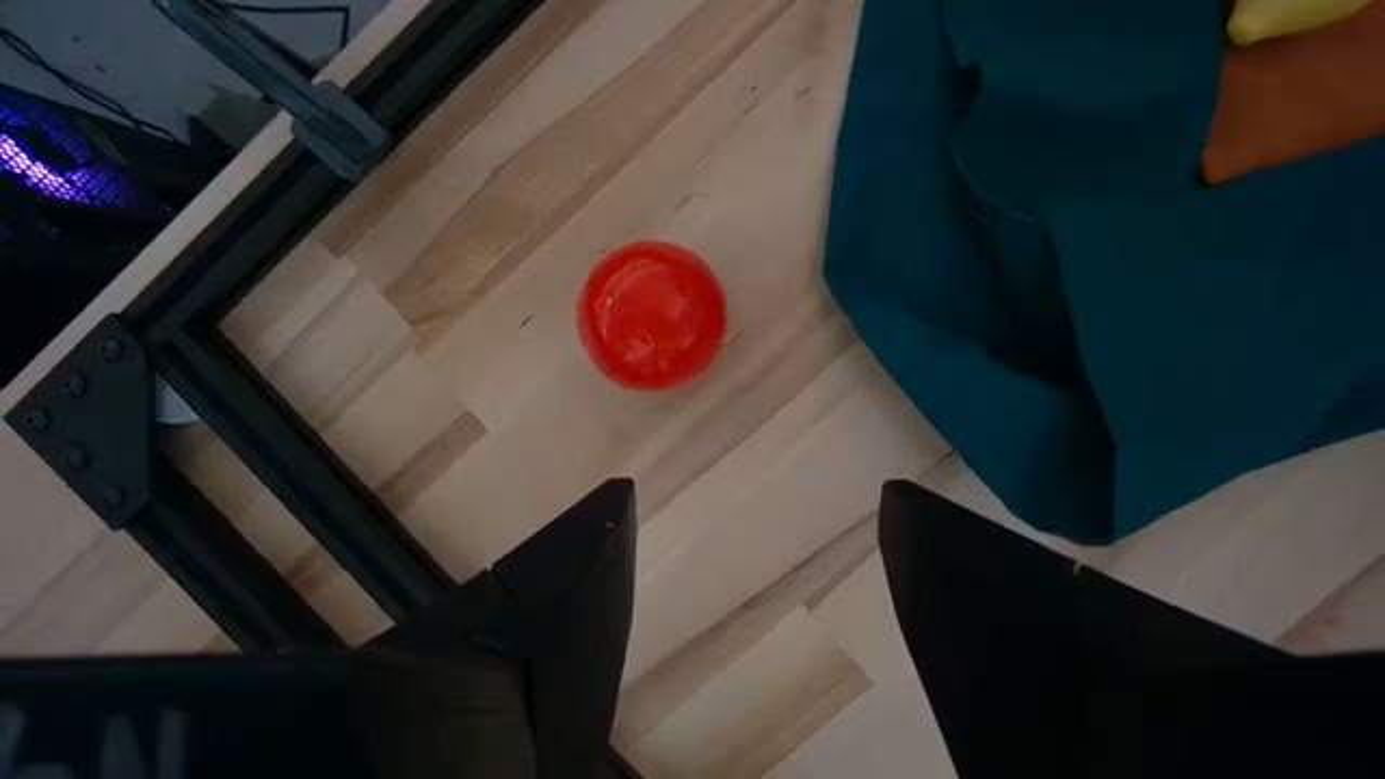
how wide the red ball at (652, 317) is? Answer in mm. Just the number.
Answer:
52
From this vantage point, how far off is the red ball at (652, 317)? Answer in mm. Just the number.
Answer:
245
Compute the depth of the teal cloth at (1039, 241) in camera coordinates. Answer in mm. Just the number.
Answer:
251
